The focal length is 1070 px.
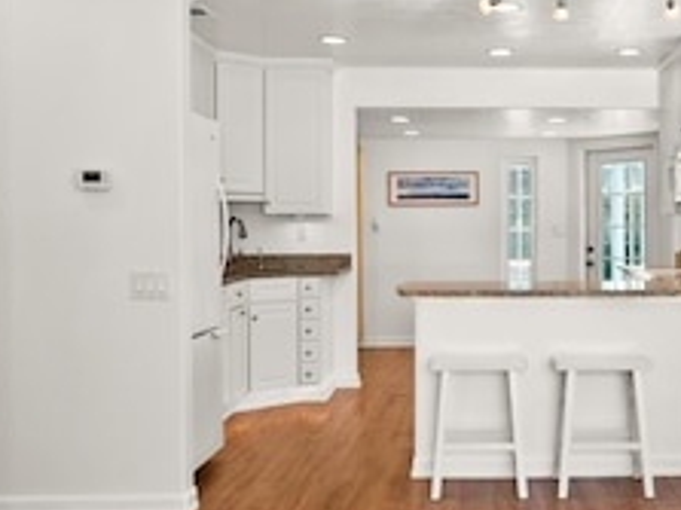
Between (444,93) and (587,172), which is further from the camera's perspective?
(587,172)

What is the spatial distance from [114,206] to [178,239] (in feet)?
0.96

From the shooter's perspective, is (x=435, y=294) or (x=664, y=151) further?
(x=664, y=151)

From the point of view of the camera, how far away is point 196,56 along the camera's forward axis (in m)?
7.36

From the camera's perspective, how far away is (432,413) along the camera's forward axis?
5.25 meters

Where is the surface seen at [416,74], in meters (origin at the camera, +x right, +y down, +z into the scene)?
(0.59, -1.33, 8.03)

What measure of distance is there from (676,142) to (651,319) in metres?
2.26

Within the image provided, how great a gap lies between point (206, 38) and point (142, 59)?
8.57 feet

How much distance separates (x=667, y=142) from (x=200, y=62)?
10.6 feet

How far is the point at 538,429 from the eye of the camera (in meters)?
5.16

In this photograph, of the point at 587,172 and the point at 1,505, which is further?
the point at 587,172

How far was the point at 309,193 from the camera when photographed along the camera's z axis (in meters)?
8.09

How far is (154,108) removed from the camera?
186 inches

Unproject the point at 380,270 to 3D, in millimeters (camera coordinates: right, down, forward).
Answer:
(461, 173, 11765)

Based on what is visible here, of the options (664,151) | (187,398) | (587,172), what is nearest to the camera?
(187,398)

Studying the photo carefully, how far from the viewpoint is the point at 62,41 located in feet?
15.6

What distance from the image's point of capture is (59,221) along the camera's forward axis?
4758 mm

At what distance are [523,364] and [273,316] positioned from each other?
10.6 ft

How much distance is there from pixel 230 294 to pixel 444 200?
4.90 metres

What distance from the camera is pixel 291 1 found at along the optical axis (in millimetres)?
5998

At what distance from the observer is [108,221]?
4743 mm

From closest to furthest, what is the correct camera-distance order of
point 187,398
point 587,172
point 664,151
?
point 187,398 → point 664,151 → point 587,172

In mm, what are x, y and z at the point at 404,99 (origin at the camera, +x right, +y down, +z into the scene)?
(499, -1147, 8052)
